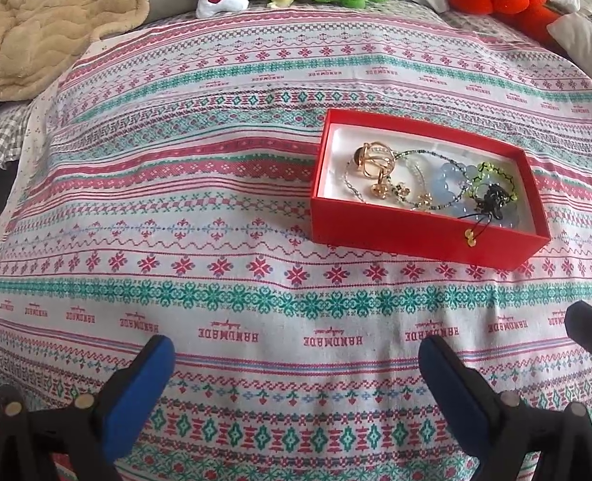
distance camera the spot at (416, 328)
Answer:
7.3in
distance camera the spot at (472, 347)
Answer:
6.8in
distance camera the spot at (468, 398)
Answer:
2.6in
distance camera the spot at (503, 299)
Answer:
7.3in
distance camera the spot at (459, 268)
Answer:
8.0in
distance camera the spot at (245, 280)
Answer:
7.7in
